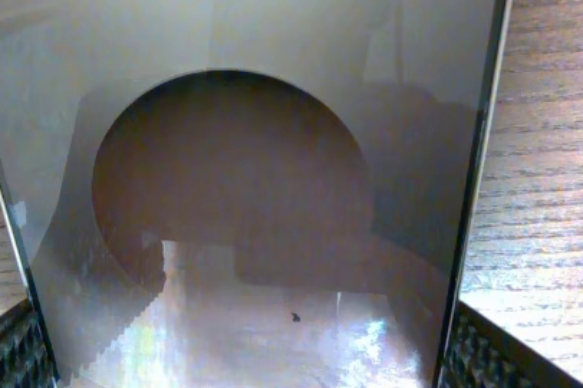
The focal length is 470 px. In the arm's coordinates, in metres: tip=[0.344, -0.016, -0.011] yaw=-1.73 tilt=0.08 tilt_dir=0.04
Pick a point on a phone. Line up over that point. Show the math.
Phone: pixel (230, 53)
Going straight down, the gripper lands at: (250, 326)
Gap right in the image: about -0.003 m
Gap up in the image: about 0.055 m
Image right, in the arm's axes = (cos(yaw), sin(yaw)) = (cos(-1.73), sin(-1.73)) = (-0.159, -0.987)
Image up, in the arm's axes = (-sin(yaw), cos(yaw)) = (0.987, -0.159)
Move = gap right * image right + gap up * image up = -0.003 * (-0.159, -0.987) + 0.055 * (0.987, -0.159) = (0.055, -0.006) m
Target = tip + move = (0.344, -0.016) + (0.055, -0.006) = (0.399, -0.022) m
Length of the move = sqrt(0.055^2 + (-0.006)^2) = 0.055 m
Already lined up (within 0.02 m)? 0.055 >= 0.02, so no
